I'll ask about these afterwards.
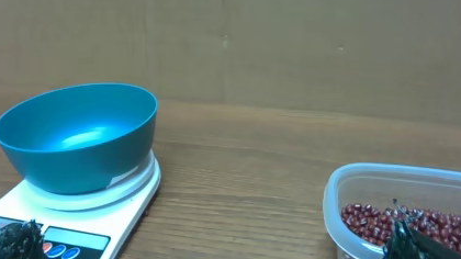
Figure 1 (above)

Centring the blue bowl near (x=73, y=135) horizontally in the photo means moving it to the right.
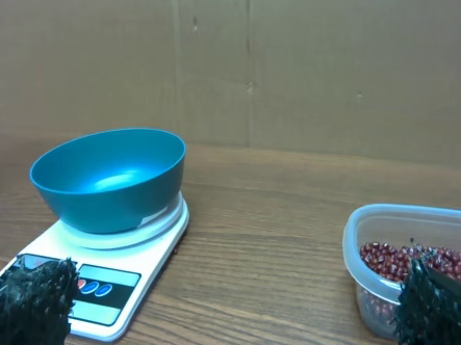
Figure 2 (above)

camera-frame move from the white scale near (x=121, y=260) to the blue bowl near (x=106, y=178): 0.06m left, 0.08m up and 0.11m forward
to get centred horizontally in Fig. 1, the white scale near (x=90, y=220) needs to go right.
